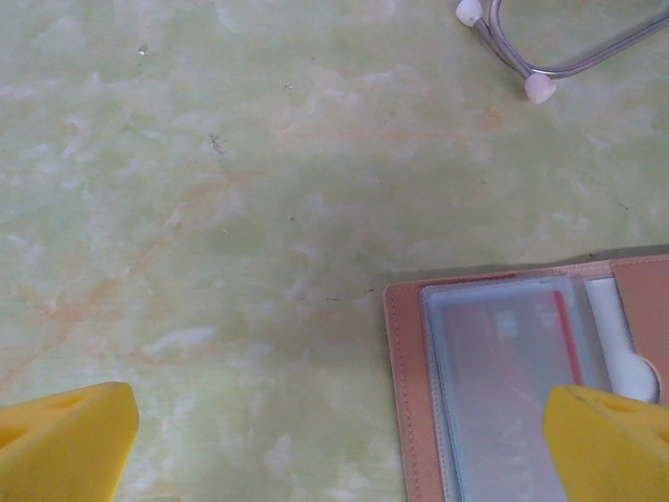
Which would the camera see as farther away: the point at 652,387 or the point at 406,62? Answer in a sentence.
Comparing the point at 652,387 with the point at 406,62, the object at greater depth is the point at 406,62.
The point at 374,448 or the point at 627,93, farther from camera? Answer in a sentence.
Of the point at 374,448 and the point at 627,93, the camera is farther from the point at 627,93.
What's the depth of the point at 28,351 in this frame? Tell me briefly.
The point at 28,351 is at a depth of 0.169 meters.
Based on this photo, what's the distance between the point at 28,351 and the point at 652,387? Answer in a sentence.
distance from the point at 28,351 to the point at 652,387 is roughly 0.260 meters
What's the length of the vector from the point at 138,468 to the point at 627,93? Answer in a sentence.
From the point at 138,468 to the point at 627,93 it is 0.284 meters.
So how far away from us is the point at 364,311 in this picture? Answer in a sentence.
The point at 364,311 lies at roughly 0.178 meters from the camera.
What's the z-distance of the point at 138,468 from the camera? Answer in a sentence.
Seen from the camera, the point at 138,468 lies at a depth of 0.162 meters.
